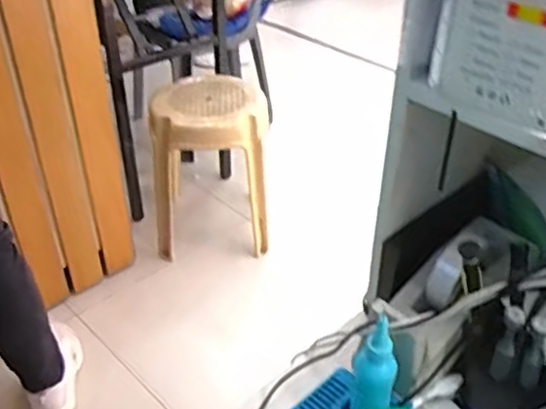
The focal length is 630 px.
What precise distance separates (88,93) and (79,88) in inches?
1.38

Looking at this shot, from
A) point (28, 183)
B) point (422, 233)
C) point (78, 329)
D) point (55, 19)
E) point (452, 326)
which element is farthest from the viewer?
point (78, 329)

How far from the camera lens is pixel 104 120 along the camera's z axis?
5.470 feet

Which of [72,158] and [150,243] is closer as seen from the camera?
[72,158]

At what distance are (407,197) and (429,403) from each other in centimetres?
19.4

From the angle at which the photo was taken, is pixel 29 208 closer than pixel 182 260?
Yes

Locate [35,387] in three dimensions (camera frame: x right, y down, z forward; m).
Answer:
(-0.513, 0.395, 1.388)

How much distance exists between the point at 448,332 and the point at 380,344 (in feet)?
0.289

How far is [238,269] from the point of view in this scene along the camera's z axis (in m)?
2.018

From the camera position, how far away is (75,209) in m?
1.734

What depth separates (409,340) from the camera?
1.760 feet

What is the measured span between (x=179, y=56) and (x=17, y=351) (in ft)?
3.354

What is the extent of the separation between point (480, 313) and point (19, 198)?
4.358ft

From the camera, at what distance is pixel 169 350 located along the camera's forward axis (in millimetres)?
2031

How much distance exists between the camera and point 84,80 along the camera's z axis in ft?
5.088

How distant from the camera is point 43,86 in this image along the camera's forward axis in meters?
1.486

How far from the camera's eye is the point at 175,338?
2.011 m

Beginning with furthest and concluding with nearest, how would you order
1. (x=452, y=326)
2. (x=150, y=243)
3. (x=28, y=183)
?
(x=150, y=243)
(x=28, y=183)
(x=452, y=326)

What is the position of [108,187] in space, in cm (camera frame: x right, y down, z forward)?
(-45.5, -4.7, 177.3)

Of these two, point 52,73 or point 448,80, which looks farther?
point 52,73

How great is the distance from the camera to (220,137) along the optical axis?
1748 mm

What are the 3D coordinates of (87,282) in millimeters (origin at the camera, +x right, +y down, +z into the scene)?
(-520, 220, 1793)

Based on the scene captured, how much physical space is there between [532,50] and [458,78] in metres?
0.061
